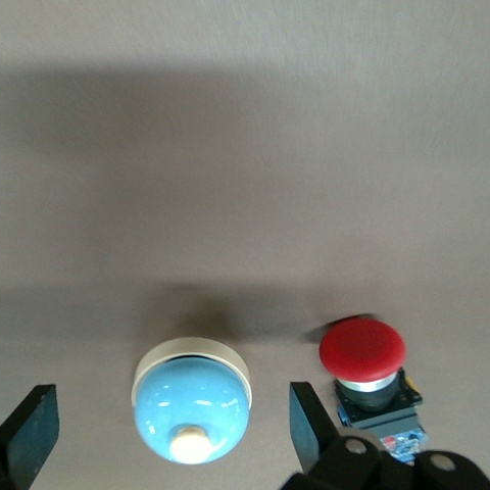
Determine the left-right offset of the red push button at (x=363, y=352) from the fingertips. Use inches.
3.4in right.
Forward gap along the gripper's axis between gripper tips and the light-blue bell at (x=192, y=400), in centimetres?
Around 1.8cm.
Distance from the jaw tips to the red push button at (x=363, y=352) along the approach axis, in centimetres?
Around 1.5cm.
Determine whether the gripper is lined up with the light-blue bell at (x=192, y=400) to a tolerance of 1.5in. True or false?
True.
